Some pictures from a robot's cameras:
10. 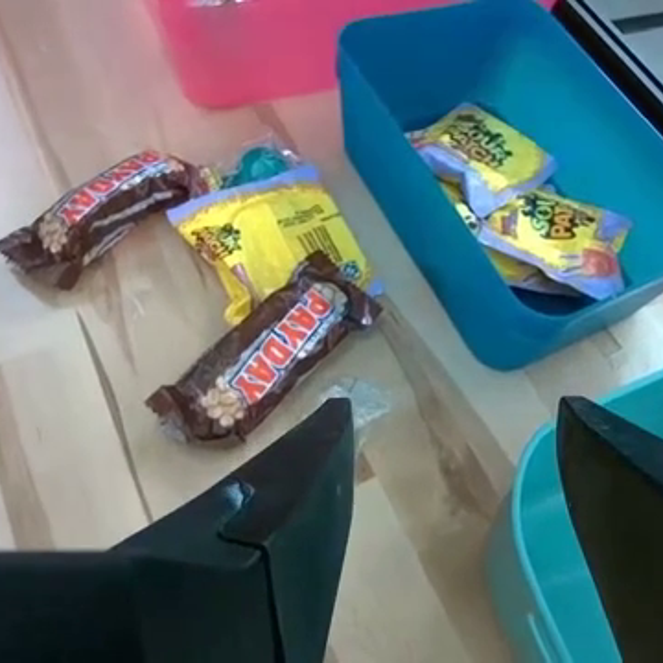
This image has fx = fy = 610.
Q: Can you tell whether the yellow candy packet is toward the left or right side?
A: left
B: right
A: B: right
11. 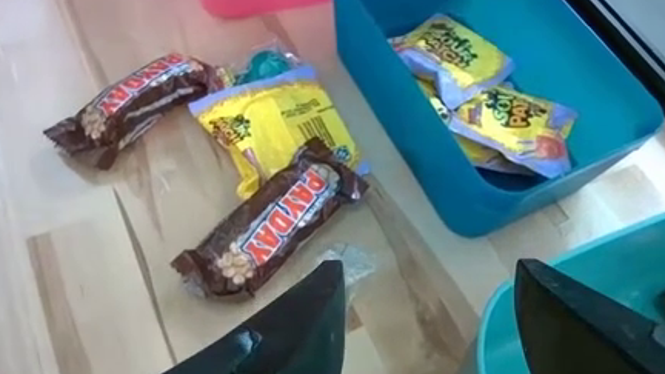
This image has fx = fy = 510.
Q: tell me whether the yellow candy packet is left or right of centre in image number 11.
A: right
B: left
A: A: right
